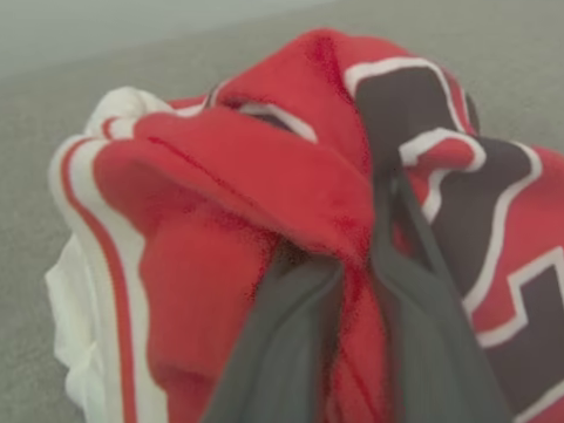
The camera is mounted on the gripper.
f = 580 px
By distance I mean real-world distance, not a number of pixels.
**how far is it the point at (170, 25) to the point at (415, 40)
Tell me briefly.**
About 27.2 centimetres.

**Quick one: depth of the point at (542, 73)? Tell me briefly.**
Estimated at 38.8 centimetres.

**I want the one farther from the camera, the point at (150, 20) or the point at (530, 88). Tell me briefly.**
The point at (150, 20), it's more distant.

